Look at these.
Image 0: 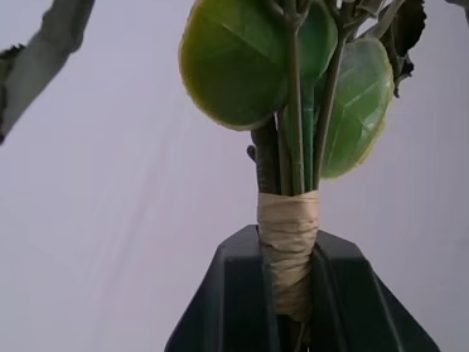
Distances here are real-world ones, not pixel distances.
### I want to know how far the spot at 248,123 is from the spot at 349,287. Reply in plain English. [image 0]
About 3 cm, straight-line.

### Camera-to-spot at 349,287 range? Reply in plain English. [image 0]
The spot at 349,287 sits about 8 cm away.

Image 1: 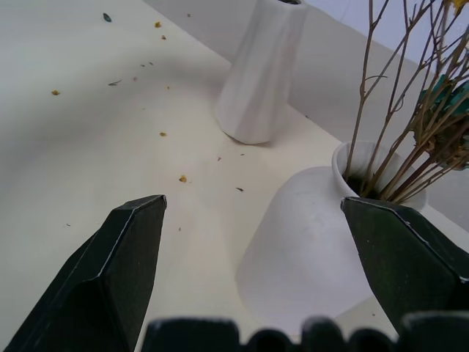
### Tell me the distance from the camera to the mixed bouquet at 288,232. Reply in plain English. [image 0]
The depth is 9 cm.

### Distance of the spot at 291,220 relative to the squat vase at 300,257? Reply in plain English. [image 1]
Estimated: 2 cm.

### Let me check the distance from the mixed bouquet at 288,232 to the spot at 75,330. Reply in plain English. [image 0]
My estimate is 58 cm.

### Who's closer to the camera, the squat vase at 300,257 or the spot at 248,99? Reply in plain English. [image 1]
The squat vase at 300,257 is nearer.

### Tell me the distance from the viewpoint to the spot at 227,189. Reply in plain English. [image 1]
That's 30 cm.

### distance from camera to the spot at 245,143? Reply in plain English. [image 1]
Maybe 35 cm.

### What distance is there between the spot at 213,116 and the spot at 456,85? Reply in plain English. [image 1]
Roughly 27 cm.

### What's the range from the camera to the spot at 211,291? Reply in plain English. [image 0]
About 7 cm from the camera.

